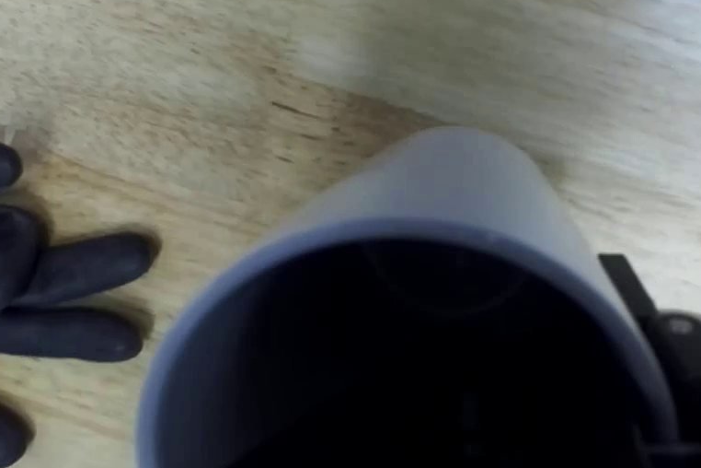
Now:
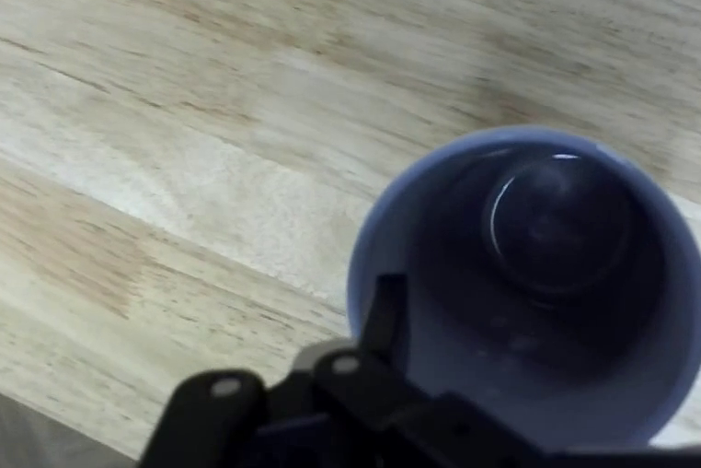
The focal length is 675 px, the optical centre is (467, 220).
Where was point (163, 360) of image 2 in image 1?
out of view
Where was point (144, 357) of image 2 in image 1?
out of view
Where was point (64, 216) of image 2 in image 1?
out of view
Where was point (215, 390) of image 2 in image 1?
on the gripper
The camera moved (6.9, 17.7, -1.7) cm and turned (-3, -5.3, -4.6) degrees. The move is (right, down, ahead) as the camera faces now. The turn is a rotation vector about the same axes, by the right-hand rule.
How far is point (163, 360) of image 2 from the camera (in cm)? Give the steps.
Same point in image 1: out of view, so can't triangulate
Depth by eye ≈ 32.9 cm
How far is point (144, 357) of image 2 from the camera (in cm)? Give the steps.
Same point in image 1: out of view, so can't triangulate
Depth by eye ≈ 33.1 cm
